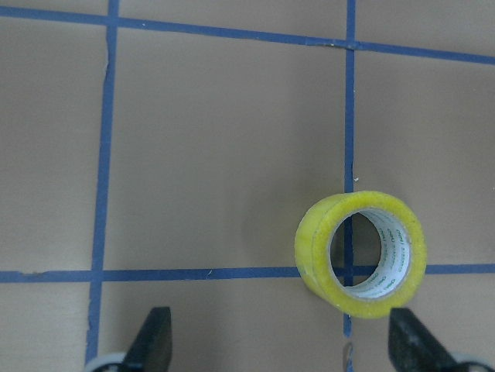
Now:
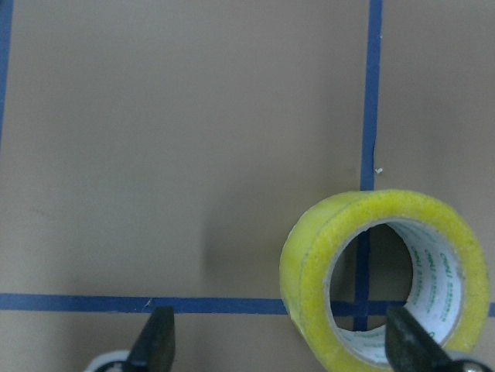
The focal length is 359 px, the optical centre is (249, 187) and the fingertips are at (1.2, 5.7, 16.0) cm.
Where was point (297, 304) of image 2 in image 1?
[310, 264]
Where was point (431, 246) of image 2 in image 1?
[391, 226]
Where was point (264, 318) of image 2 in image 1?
[286, 280]
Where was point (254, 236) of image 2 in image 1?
[277, 225]
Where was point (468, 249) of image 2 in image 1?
[412, 226]
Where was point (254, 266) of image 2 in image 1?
[277, 245]
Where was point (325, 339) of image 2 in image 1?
[332, 287]
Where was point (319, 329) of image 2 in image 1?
[326, 278]
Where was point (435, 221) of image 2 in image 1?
[392, 209]
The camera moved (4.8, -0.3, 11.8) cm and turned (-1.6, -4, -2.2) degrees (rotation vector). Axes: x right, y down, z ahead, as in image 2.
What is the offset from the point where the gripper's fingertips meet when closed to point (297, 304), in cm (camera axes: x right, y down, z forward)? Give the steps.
Match in image 1: (310, 264)
Lens distortion: small
Without the rotation = (310, 264) rotated by (1.6, 4, 2.2) degrees = (333, 257)
Shift in y = 257 - 304 = -47 px
Pixels from centre = 257 - 187 = 70 px
Depth = (focal length × move down - pixels from centre × move ahead) / shift = (359 × (-0.3) - 70 × 11.8) / (-47) = (-107.7 - 826) / (-47) = -933.7 / (-47) = 19.9 cm
Right of the camera = (x - centre x) × depth / focal length = (297 - 249) × 19.9 / 359 = 2.7 cm
Down from the camera = (y - centre y) × depth / focal length = (304 - 187) × 19.9 / 359 = 6.5 cm
Offset = (right, down, depth) - fingertips = (2.7, 6.5, 19.9) - (1.2, 5.7, 16.0) = (1.5, 0.8, 3.9) cm
Would closing now pinch that exact spot? no
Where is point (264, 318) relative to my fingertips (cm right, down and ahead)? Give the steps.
Match in image 1: (286, 280)
Lens distortion: small
Without the rotation = (286, 280) rotated by (1.6, 4, 2.2) degrees = (308, 272)
Shift in y = 272 - 318 = -46 px
Pixels from centre = 272 - 187 = 85 px
Depth = (focal length × move down - pixels from centre × move ahead) / shift = (359 × (-0.3) - 85 × 11.8) / (-46) = (-107.7 - 1003) / (-46) = -1110.7 / (-46) = 24.1 cm
Right of the camera = (x - centre x) × depth / focal length = (264 - 249) × 24.1 / 359 = 1.0 cm
Down from the camera = (y - centre y) × depth / focal length = (318 - 187) × 24.1 / 359 = 8.8 cm
Offset = (right, down, depth) - fingertips = (1.0, 8.8, 24.1) - (1.2, 5.7, 16.0) = (-0.2, 3.1, 8.1) cm
Would closing now pinch that exact spot? no
